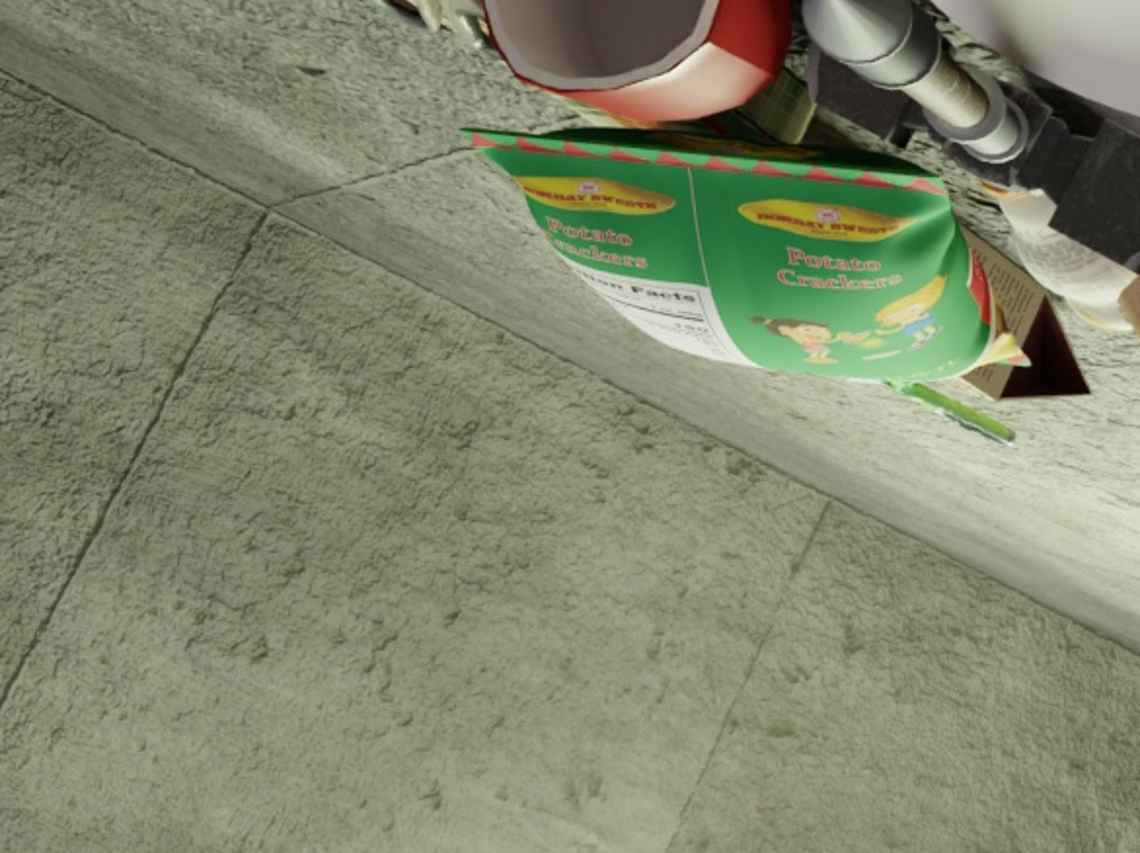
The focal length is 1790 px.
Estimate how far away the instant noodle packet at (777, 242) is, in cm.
79.1
